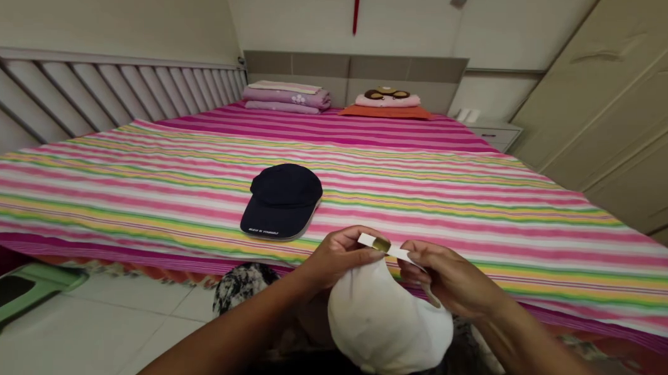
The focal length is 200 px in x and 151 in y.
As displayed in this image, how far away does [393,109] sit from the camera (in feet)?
4.97

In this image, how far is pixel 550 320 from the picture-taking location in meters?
0.49

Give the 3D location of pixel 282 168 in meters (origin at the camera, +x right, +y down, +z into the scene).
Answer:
(-0.123, -0.062, 0.477)

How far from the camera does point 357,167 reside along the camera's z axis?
29.90 inches

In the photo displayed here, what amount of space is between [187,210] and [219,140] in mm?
636

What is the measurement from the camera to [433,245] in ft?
0.79

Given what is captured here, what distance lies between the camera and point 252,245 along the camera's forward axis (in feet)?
1.48

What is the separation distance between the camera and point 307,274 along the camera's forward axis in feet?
0.76

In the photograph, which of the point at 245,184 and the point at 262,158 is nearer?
the point at 245,184

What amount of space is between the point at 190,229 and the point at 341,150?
0.68 m

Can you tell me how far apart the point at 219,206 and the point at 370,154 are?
0.65 m

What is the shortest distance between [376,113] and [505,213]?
4.323ft

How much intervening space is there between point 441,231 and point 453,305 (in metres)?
0.29

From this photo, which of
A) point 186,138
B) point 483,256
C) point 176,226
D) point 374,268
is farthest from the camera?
point 186,138

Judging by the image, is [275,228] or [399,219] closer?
[275,228]

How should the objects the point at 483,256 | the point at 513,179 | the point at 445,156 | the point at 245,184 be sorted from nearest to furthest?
the point at 483,256
the point at 245,184
the point at 513,179
the point at 445,156

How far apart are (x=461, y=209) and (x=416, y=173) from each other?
0.23 meters

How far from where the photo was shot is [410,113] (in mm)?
1508

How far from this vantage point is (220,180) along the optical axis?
654 millimetres

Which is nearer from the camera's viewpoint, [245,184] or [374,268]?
[374,268]

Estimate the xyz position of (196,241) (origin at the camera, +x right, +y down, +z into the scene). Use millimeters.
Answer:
(-326, 171, 476)

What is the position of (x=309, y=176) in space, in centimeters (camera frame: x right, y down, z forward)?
(-6.0, -3.8, 49.4)

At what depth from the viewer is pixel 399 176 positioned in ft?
2.27
